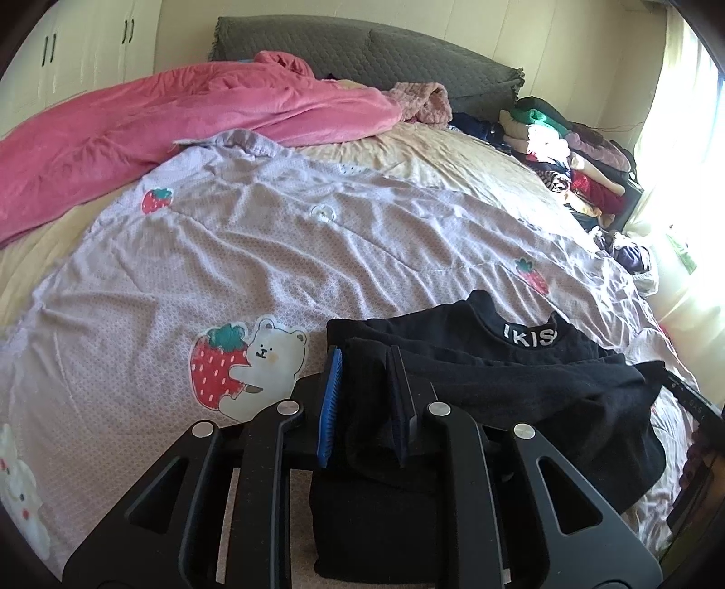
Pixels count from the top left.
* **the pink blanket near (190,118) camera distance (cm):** 43.4
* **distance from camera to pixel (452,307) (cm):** 25.2
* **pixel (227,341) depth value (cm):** 19.7
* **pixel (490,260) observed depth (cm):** 35.2
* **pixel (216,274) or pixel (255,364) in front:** pixel (255,364)
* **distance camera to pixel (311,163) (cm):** 46.8
